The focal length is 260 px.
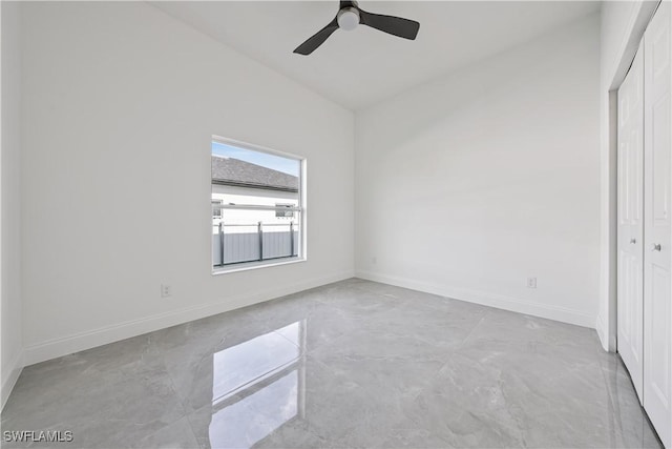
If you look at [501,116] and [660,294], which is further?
[501,116]

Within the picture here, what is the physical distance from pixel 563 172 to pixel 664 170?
168 cm

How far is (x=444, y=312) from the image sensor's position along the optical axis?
118 inches

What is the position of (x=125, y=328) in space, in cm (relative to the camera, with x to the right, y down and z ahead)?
(-187, 92, 234)

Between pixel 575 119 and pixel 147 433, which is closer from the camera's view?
pixel 147 433

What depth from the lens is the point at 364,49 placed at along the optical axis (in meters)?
3.08

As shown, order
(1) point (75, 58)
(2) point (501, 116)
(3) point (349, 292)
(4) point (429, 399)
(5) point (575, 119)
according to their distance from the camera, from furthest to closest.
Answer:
(3) point (349, 292)
(2) point (501, 116)
(5) point (575, 119)
(1) point (75, 58)
(4) point (429, 399)

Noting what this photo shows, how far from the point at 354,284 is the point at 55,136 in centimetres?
369

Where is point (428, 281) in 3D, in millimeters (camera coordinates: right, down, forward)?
(1326, 809, 3775)

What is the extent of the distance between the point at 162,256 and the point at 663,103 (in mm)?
3644

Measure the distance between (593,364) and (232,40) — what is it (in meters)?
4.42

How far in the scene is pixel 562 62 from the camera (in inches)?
107

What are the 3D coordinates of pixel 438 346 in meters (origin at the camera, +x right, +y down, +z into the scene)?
(0.86, 1.02, 2.21)

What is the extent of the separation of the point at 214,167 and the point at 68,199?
1289 millimetres

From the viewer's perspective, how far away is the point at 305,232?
3994 mm

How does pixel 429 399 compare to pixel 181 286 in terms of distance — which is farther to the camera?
pixel 181 286

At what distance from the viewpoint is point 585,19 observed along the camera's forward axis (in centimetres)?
259

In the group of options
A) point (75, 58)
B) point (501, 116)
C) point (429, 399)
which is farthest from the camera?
point (501, 116)

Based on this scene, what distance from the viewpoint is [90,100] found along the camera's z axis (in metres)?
2.17

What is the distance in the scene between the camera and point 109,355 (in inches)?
80.9

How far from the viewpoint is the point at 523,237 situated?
9.78ft

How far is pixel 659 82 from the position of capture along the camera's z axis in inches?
52.0

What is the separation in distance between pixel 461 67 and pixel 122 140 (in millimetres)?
3888
